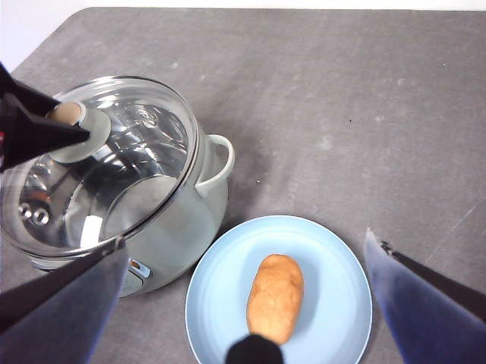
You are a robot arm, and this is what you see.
Should the arm shift up or down, in the image from its camera, to be aimed at the light-blue plate at pixel (334, 303)?
a) down
b) up
a
Should the arm shift up or down, in the image from its camera, to be aimed at the brown potato at pixel (275, 297)?
a) up
b) down
b
left or right of the gripper, the light-blue plate at pixel (334, 303)?
a) left
b) right
b
How far do I shift left or right to line up with the brown potato at pixel (275, 297)?
a) right 1.0 inches
b) left 1.0 inches
a
Quick one: fingertip distance to the pale-green steamer at pixel (182, 220)?
a) 13.8 inches
b) 9.3 inches
b
Along the gripper's axis, how far is the light-blue plate at pixel (334, 303) ahead of the jaws?
a) 10.5 inches
b) 7.2 inches
c) 15.2 inches
d) 22.0 inches
b
